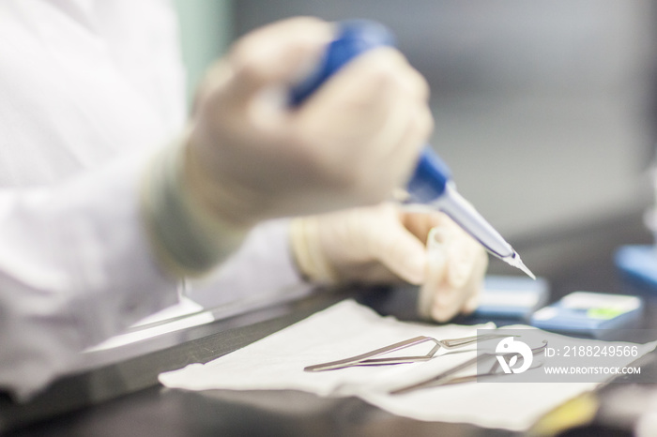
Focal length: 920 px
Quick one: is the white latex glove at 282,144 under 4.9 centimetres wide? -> Nope
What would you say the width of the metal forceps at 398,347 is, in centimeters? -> I'd estimate 1.3 centimetres.
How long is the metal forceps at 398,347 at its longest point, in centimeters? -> Probably 12.7 centimetres.
